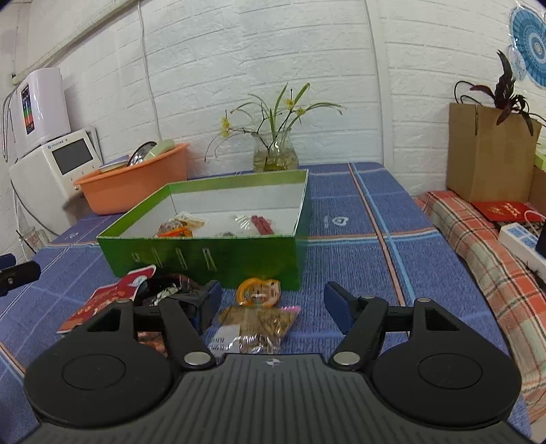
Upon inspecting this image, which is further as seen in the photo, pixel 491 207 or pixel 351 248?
pixel 491 207

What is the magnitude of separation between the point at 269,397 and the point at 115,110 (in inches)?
37.28

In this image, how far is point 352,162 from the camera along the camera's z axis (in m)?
0.672

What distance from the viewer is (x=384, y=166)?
0.653 m

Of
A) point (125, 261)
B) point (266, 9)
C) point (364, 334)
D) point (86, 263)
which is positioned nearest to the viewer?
point (364, 334)

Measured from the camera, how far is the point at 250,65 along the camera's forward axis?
0.589 m

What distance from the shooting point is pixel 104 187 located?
0.519 metres

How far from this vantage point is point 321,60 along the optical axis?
21.93 inches

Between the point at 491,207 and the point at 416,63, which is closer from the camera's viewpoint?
the point at 491,207

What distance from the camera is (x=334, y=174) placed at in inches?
23.31

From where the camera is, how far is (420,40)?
46.7cm

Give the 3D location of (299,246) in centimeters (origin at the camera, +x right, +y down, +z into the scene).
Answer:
(2.4, 2.3, 25.5)

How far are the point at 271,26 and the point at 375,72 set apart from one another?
0.300m

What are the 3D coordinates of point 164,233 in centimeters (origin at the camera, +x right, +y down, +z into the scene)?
(-16.9, 1.7, 36.8)

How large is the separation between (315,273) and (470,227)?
1.308 ft

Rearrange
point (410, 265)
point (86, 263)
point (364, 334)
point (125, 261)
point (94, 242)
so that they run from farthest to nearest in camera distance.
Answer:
1. point (94, 242)
2. point (86, 263)
3. point (125, 261)
4. point (410, 265)
5. point (364, 334)

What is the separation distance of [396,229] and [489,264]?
0.218 meters

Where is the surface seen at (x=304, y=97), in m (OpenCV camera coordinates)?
(0.078, -0.329, 0.612)

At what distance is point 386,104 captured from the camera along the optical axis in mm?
575

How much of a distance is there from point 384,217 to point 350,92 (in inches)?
15.52

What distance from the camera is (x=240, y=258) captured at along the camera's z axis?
0.251 metres

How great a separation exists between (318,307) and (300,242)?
6.9 cm

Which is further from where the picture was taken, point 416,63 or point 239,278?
point 416,63
